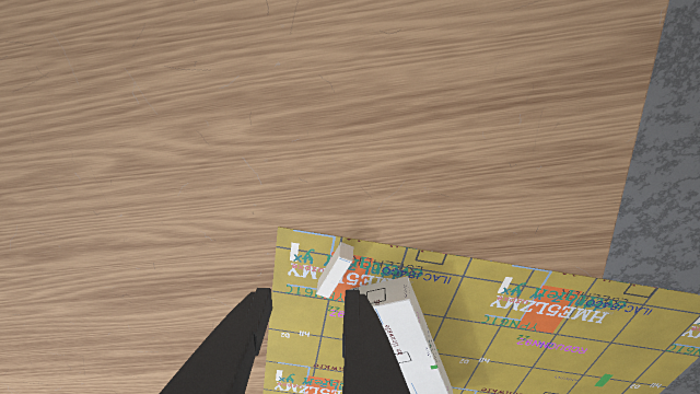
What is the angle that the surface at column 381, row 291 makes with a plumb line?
0°.
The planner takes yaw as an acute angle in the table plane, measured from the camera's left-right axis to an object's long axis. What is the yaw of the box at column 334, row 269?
65°.
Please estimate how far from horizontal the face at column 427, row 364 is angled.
0°.
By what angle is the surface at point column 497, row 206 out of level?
0°.
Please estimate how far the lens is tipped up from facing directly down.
35°.
